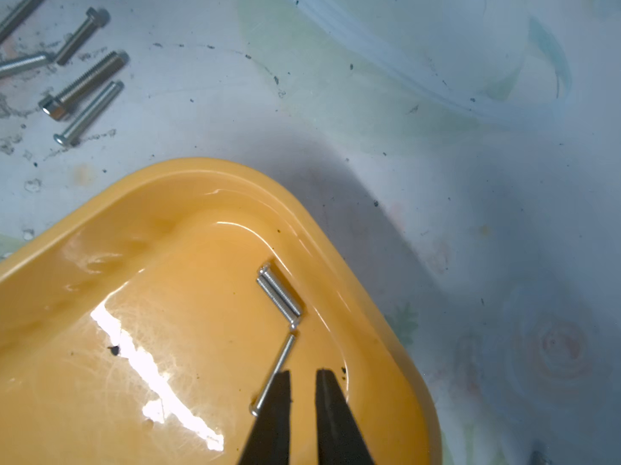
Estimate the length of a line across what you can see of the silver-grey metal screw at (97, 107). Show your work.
Actual span: about 4.7 cm
Edges: (59, 143), (123, 84)
Span in pixels = sqrt((123 - 59)^2 + (143 - 84)^2) = 87 px
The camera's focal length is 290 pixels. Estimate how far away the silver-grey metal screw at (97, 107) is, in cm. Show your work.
Distance = focal length * actual span / span in pixels = 290 * 4.7 / 87 = 15.7 cm
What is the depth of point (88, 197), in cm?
16.2
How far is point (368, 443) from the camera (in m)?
0.17
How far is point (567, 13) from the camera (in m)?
0.21
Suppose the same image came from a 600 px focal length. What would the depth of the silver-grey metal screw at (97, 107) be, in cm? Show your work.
Distance = focal length * actual span / span in pixels = 600 * 4.7 / 87 = 32.4 cm
